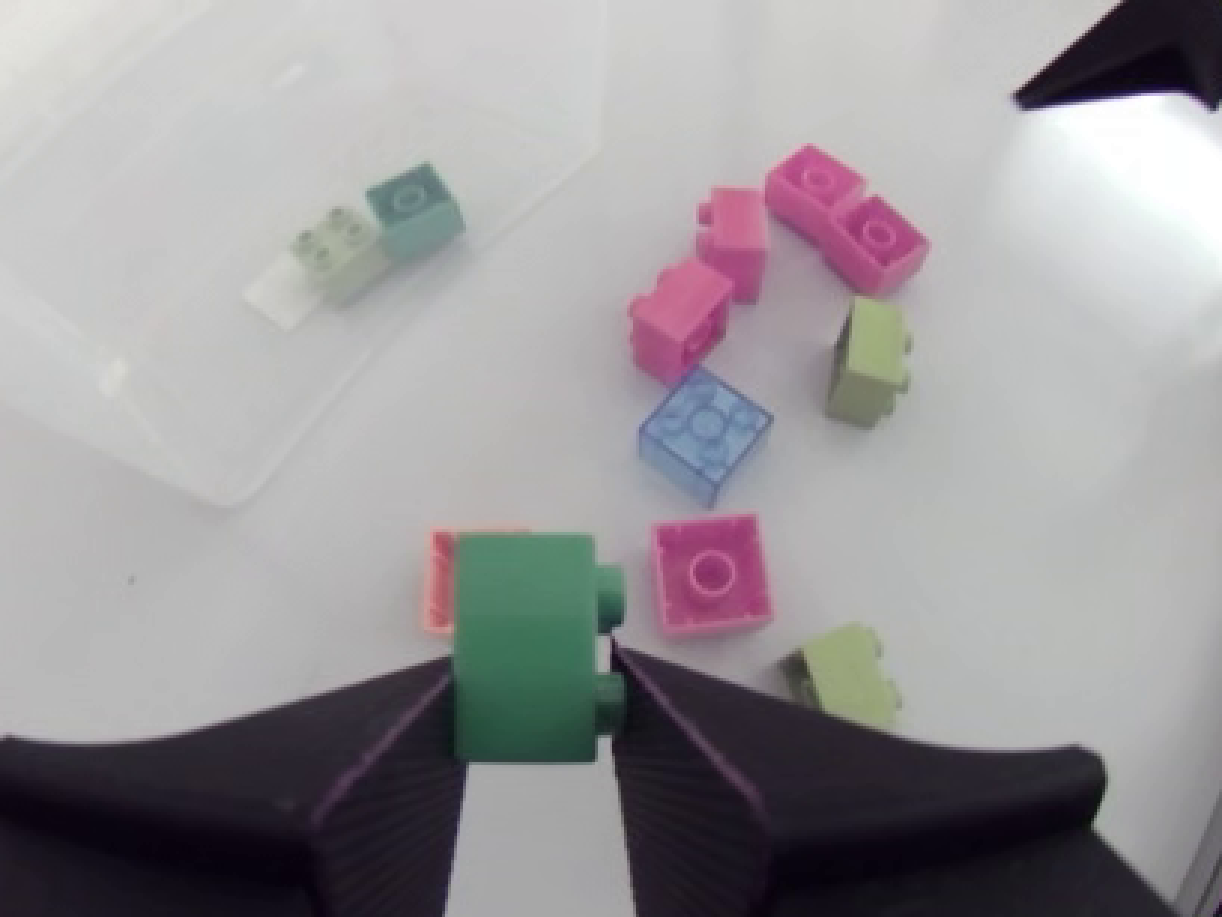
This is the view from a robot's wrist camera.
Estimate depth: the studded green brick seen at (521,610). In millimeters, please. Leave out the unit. 96
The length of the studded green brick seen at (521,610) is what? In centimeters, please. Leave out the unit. 3.4
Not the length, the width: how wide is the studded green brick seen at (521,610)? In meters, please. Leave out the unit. 0.021
